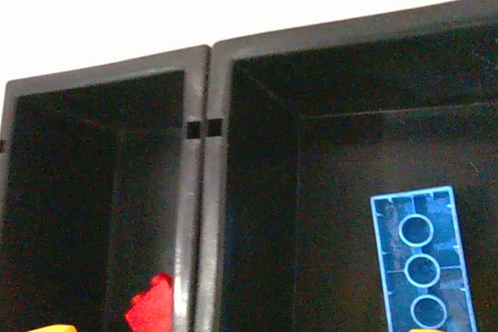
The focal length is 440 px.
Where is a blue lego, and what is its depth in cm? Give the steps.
Location: (423, 272)
Opposite edges: (381, 275), (465, 263)
Apparent size = √((465 − 381)² + (275 − 263)²) = 85 px
Real size ≈ 3.1 cm
Distance = focal length × real size / apparent size = 440 × 3.1 / 85 = 16.0 cm
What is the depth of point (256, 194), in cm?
18.2
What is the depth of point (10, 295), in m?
0.216
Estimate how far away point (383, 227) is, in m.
0.181
